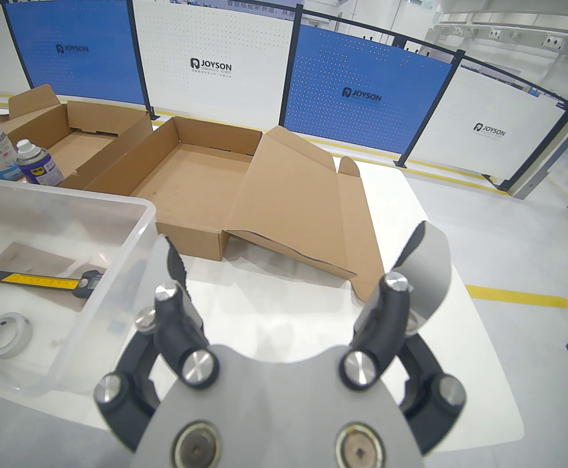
Q: How much distance separates the camera from the spot at pixel <139, 173>, in centimetres?
A: 40 cm
Q: Is the spot at pixel <373, 217> or is the spot at pixel <420, 246> the farther one from the camera?
A: the spot at pixel <373, 217>
Q: Which one is more distant from the lens: the spot at pixel <392, 18> or the spot at pixel <62, 130>?
A: the spot at pixel <392, 18>
Q: Need depth of the spot at pixel <103, 15> from the camera. Answer in centimetres.
A: 172 cm
Q: What distance is there between the spot at pixel <420, 246> and the spot at pixel <373, 217>, in centimetres?
A: 38 cm
